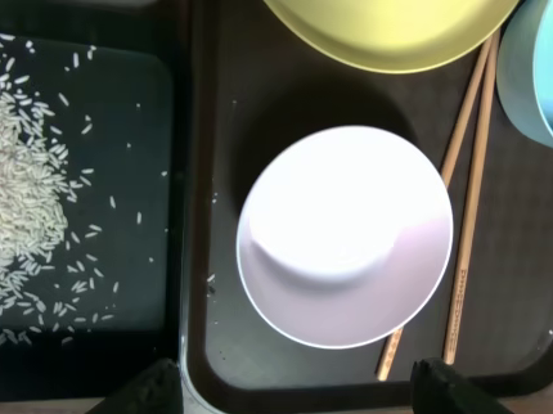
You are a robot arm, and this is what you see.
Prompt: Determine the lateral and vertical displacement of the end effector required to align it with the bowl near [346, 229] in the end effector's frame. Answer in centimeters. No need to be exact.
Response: In the tool frame, pointing the fingers straight at the bowl near [346, 229] calls for a shift of 3 cm to the right and 4 cm down.

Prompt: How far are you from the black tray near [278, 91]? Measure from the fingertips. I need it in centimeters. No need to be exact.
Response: Around 18 cm, I'd say.

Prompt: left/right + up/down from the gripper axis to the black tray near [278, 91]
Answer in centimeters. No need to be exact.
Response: Shift 1 cm to the left and 4 cm up.

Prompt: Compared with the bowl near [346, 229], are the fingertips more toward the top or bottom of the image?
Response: The fingertips are nearer the bottom of the image than the bowl near [346, 229].

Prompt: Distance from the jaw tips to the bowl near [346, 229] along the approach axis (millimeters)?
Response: 166 mm or so.

